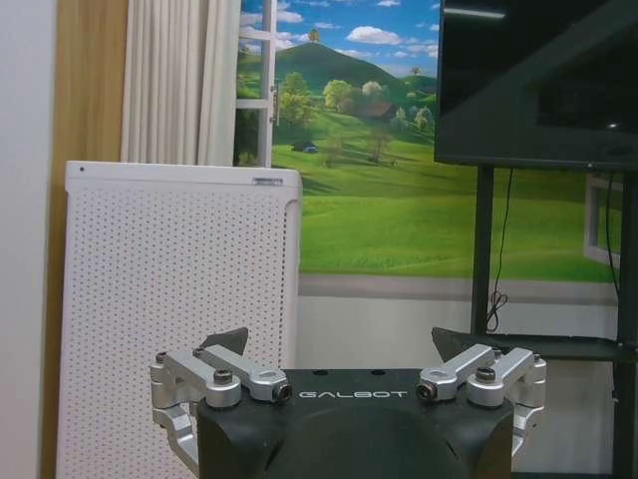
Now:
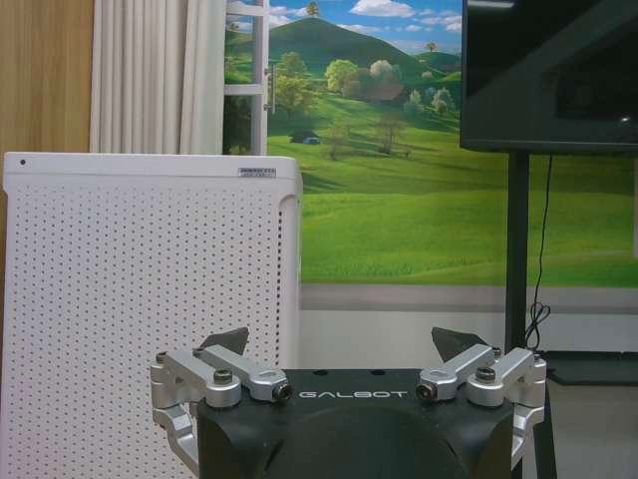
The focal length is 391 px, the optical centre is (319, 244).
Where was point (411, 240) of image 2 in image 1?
[394, 238]
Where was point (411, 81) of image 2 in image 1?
[397, 100]
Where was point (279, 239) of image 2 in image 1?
[284, 239]
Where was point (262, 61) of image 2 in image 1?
[269, 79]
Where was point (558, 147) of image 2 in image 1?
[516, 162]
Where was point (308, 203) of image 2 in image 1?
[307, 203]
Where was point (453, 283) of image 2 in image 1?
[429, 275]
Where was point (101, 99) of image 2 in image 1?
[131, 111]
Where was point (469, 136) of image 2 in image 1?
[440, 151]
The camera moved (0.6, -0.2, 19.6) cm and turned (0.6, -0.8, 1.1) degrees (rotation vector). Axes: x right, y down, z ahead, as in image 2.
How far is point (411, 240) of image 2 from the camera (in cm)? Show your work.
In image 1: (394, 238)
Lens distortion: small
Corrected for the turn = (394, 238) rotated by (-0.6, 0.8, -1.1) degrees = (400, 241)
Parallax in x = 400 - 411 = -11 px
Pixels from centre = 400 - 319 = 81 px
Depth = (focal length × move right - pixels from centre × move ahead) / parallax = (391 × 0.6 - 81 × 19.6) / (-11) = (234.6 - 1587.6) / (-11) = -1353 / (-11) = 123.0 cm
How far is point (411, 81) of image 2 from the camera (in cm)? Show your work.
In image 1: (397, 100)
Lens distortion: small
Corrected for the turn = (397, 100) rotated by (-0.6, 0.8, -1.1) degrees = (400, 103)
Parallax in y = 103 - 81 = 22 px
Pixels from centre = 103 - 244 = -141 px
Depth = (focal length × move down - pixels from centre × move ahead) / parallax = (391 × (-0.2) - (-141) × 19.6) / 22 = (-78.2 - (-2763.6)) / 22 = 2685.4 / 22 = 122.1 cm
